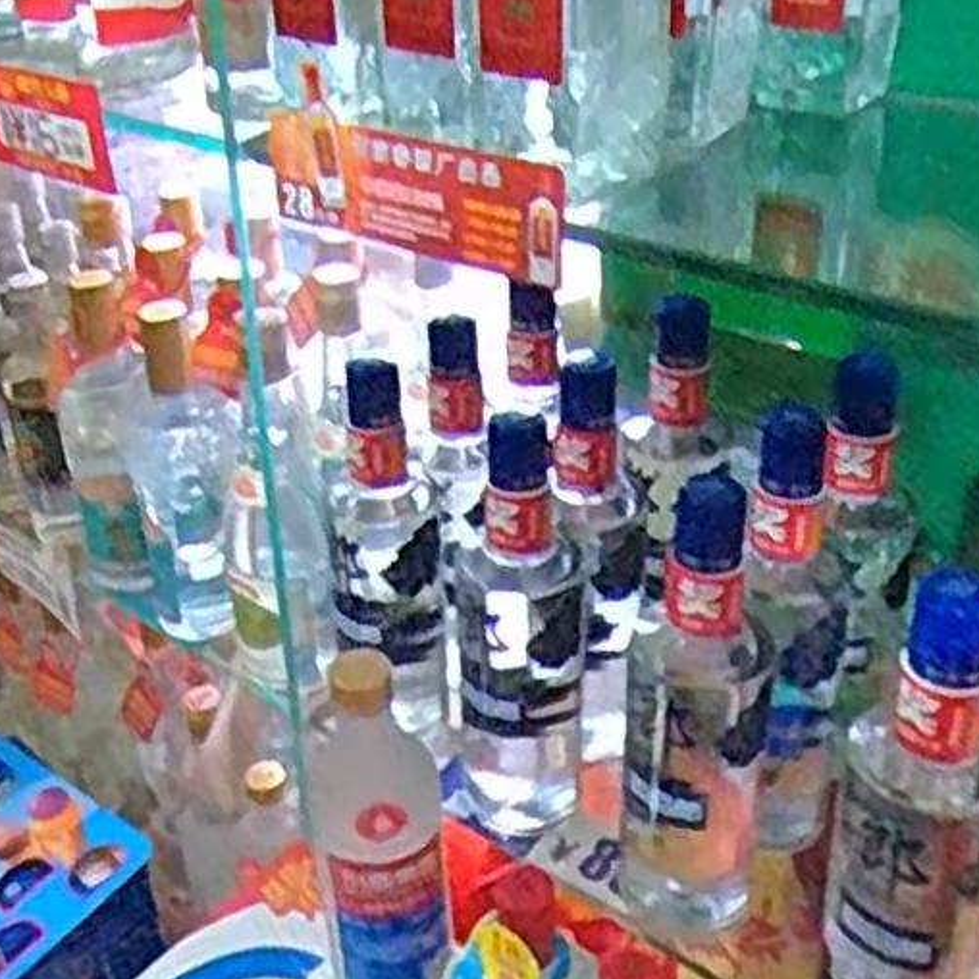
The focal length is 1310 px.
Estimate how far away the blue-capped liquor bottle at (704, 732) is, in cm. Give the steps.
Edges: (709, 473), (686, 940)
Actual span ≈ 23.6 cm
Span in the image = √((709 - 686)² + (940 - 473)²) = 468 px
Distance = focal length × actual span / span in the image = 1310 × 23.6 / 468 = 66.1 cm
